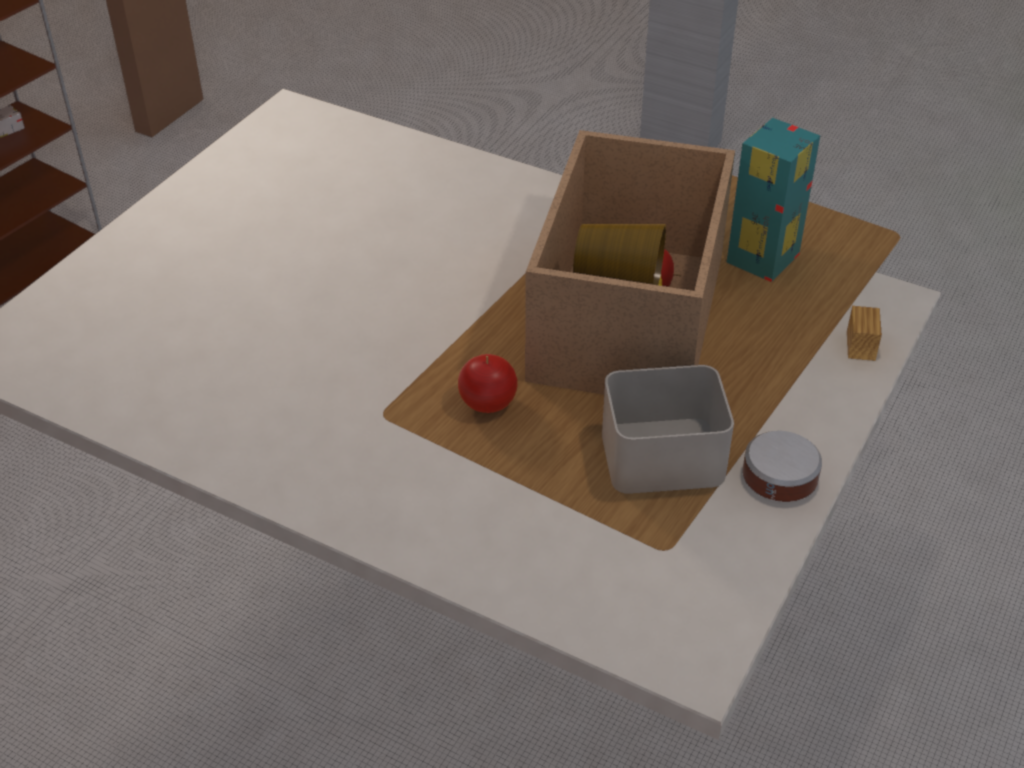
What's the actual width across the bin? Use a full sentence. The bin is approximately 0.15 m in width.
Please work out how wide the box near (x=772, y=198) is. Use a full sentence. The width across the box near (x=772, y=198) works out to 0.10 m.
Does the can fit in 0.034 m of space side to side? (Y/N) N
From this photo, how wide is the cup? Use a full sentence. From the image, the width of the cup is estimated at 0.06 m.
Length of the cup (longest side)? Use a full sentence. In the real world, the longest dimension of the cup is about 0.10 m.
